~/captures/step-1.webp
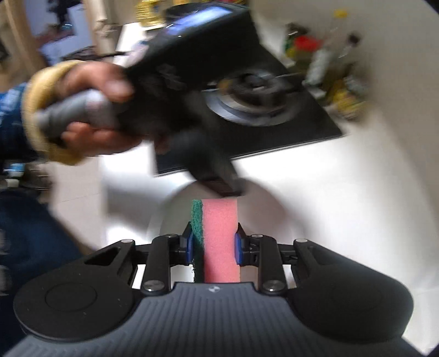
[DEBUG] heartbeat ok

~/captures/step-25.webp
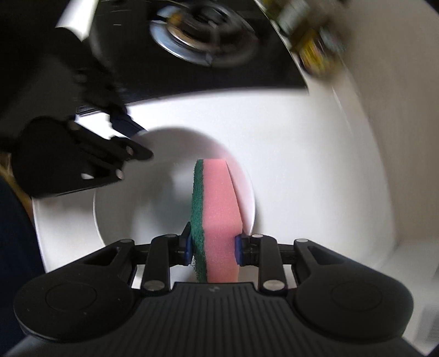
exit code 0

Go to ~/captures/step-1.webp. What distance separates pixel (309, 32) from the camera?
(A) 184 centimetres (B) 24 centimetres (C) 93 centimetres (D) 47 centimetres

D

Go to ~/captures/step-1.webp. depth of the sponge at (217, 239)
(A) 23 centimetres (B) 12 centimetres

B

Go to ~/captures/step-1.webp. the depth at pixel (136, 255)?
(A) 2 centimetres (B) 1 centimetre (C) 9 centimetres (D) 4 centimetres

C

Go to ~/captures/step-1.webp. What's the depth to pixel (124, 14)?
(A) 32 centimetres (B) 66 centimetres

B

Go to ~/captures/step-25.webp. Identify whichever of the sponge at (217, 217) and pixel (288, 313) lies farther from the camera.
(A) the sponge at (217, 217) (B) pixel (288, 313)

A

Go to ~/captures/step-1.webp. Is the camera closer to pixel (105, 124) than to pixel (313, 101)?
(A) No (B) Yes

B

